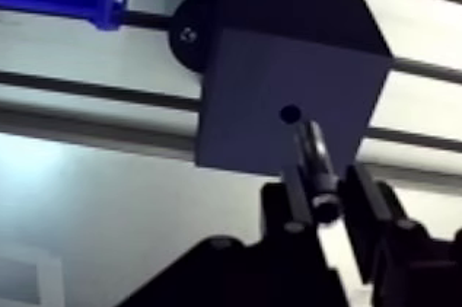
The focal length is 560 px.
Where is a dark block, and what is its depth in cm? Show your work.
Position in the image: (302, 57)
Opposite edges: (209, 65), (378, 97)
Size in the image = √((378 - 209)² + (97 - 65)²) = 172 px
Real size ≈ 7.5 cm
Depth = focal length × real size / size in the image = 560 × 7.5 / 172 = 24.4 cm
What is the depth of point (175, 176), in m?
0.34
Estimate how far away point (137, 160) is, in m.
0.34
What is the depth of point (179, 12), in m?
0.28
